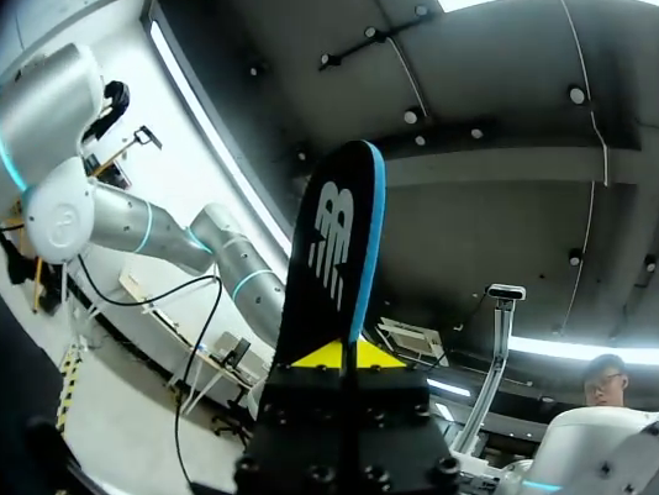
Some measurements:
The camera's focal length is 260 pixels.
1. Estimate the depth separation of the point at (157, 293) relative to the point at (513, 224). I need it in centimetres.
53
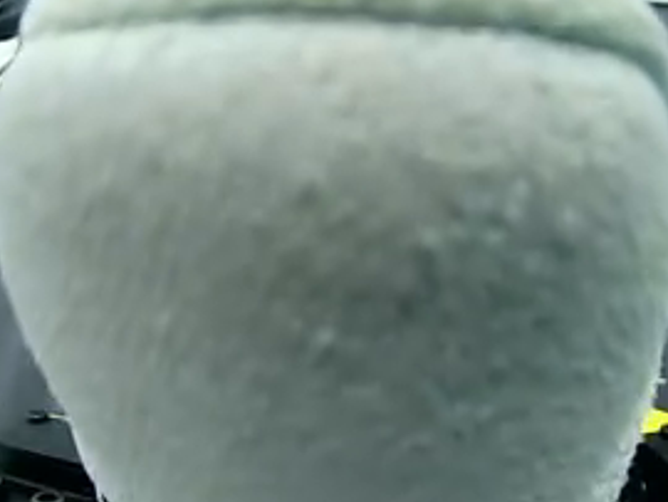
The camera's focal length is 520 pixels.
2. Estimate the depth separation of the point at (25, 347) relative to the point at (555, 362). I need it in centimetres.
11
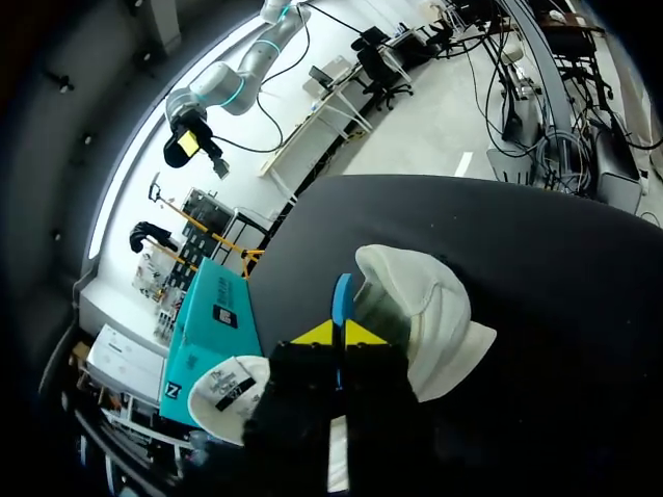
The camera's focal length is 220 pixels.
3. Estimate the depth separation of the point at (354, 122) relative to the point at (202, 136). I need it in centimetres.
277
